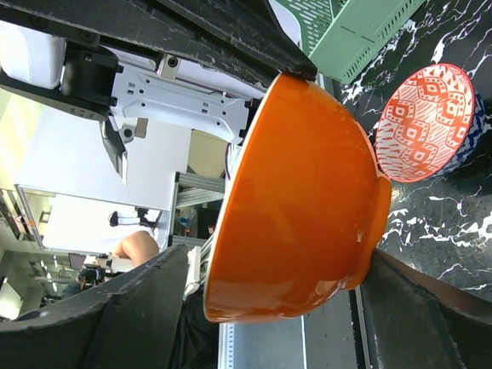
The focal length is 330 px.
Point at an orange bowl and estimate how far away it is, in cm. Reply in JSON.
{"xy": [301, 223], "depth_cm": 10.6}
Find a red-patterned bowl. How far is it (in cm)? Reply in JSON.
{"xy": [431, 121], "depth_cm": 36.6}
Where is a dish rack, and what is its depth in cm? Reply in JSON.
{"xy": [345, 33], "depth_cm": 46.3}
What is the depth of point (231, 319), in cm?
12.5
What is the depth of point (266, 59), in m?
0.121
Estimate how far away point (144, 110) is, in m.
0.474
